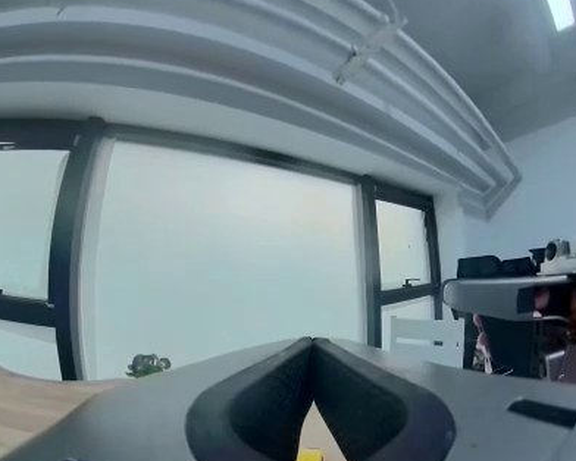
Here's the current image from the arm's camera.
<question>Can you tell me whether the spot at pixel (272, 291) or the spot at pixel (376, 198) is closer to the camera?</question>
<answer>The spot at pixel (272, 291)</answer>
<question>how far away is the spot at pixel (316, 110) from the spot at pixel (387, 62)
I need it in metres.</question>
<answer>0.427 metres</answer>
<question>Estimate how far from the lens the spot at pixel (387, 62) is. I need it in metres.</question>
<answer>0.826 metres</answer>
